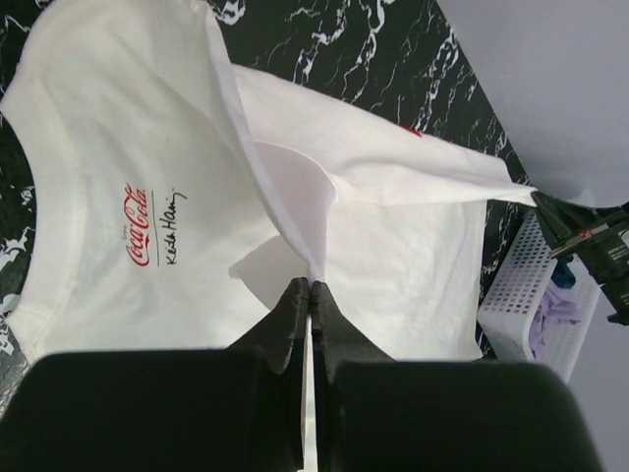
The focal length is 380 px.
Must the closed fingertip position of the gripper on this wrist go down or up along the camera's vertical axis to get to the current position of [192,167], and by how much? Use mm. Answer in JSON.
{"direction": "up", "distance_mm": 80}

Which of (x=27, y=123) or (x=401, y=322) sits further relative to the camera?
(x=401, y=322)

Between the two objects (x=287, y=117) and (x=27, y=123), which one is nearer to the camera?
(x=27, y=123)

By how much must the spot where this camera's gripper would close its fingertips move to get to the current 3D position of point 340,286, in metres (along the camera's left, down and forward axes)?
(-0.031, 0.036, 0.305)

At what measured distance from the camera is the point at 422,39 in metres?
0.51

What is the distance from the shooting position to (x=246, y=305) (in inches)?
14.74

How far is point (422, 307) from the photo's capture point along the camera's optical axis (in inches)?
22.34

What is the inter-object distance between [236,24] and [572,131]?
55.9 centimetres

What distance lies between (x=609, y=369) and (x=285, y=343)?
0.94 m

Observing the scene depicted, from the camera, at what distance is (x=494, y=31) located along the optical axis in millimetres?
524

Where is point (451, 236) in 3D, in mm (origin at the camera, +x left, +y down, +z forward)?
(-213, -5, 601)

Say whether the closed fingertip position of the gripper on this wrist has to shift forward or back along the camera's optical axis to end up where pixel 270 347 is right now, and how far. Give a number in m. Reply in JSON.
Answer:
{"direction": "back", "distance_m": 0.067}

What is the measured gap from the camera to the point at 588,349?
81.1cm

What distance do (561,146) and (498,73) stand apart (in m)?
0.19

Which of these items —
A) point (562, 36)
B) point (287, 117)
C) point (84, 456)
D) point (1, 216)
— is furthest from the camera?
point (562, 36)

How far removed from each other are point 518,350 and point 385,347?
26.0cm

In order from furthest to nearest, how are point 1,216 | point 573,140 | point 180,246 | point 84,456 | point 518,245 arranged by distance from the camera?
point 518,245, point 573,140, point 180,246, point 1,216, point 84,456

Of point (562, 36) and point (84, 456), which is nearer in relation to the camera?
point (84, 456)

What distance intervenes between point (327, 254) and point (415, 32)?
12.50 inches

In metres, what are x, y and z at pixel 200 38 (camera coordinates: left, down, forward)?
(0.088, -0.153, 0.290)

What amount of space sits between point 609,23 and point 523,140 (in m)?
0.24

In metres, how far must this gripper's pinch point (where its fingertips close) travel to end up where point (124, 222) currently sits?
0.21

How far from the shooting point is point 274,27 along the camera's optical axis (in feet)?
1.20

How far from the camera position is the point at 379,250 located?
0.49 m

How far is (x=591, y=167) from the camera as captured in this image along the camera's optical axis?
66.6cm

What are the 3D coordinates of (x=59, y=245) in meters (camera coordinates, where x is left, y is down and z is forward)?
(0.183, 0.004, 0.270)

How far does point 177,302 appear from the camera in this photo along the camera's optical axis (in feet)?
1.08
